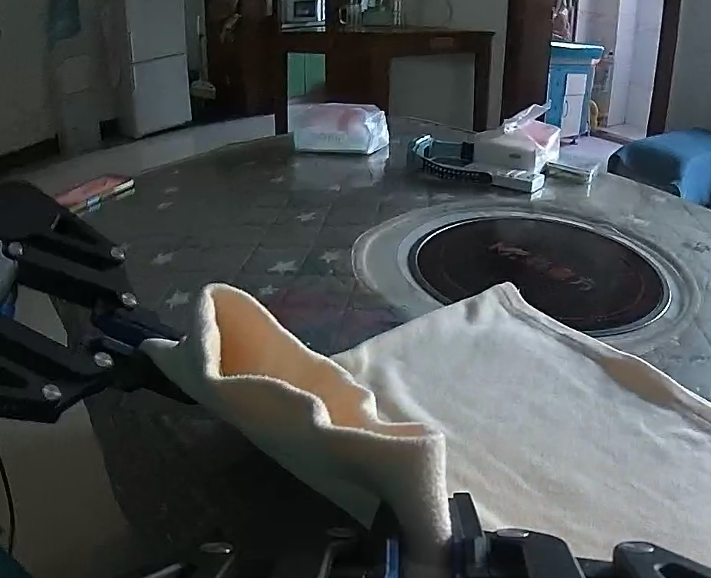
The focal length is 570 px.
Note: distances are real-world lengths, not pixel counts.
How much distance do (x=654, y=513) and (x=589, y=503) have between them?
0.117 feet

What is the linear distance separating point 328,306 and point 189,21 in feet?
16.121

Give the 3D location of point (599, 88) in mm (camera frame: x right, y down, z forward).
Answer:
(1825, -1617, 3956)

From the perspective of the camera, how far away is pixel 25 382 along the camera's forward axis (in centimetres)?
20.6

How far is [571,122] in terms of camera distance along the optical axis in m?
3.541

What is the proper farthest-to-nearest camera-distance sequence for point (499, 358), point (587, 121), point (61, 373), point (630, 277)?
point (587, 121) → point (630, 277) → point (499, 358) → point (61, 373)

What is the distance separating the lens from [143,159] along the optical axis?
3.630 metres

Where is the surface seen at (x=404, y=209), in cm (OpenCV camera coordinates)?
(5.3, -9.0, 63.3)

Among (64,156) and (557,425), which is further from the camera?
(64,156)

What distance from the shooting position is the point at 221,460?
30.4 cm

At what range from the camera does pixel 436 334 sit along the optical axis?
389 mm

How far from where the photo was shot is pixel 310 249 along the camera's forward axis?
0.542 metres

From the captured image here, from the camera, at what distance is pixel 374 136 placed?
83.1 cm

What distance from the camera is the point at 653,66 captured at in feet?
12.735

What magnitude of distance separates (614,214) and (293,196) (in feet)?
1.256

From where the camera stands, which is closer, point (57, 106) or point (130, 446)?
point (130, 446)

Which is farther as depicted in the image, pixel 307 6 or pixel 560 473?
pixel 307 6

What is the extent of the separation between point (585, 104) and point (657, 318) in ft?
12.086

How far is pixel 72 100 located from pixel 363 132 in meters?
4.320

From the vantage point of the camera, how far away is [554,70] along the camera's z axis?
305.9cm

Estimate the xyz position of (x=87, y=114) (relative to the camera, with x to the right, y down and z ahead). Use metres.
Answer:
(-2.263, -1.515, 4.281)

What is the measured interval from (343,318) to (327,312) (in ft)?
0.052

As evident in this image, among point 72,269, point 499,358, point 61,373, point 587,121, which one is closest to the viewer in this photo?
point 61,373
